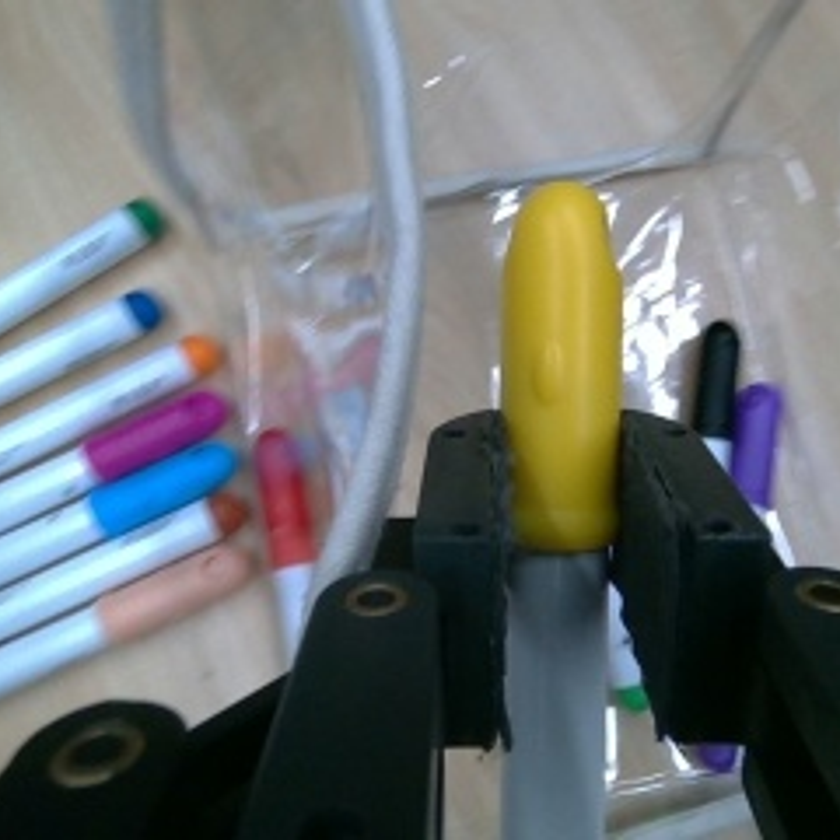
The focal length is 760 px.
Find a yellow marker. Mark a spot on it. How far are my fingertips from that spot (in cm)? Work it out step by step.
Where the fingertips would meet: at (556, 464), depth ≈ 11.2 cm
Yellow marker: at (561, 278), depth ≈ 10.7 cm
Forward = object depth - fingertip depth = 10.7 - 11.2 = -0.5 cm
Right of the fingertips ≈ 0.0 cm
Down from the fingertips ≈ -2.7 cm
Total distance = √(forward² + right² + down²) = √((-0.5)² + 0.0² + (-2.7)²) = 2.7 cm
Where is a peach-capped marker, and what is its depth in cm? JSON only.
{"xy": [201, 579], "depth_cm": 24.5}
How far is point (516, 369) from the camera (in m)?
0.11
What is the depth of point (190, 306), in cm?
27.5
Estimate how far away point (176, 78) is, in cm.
29.3
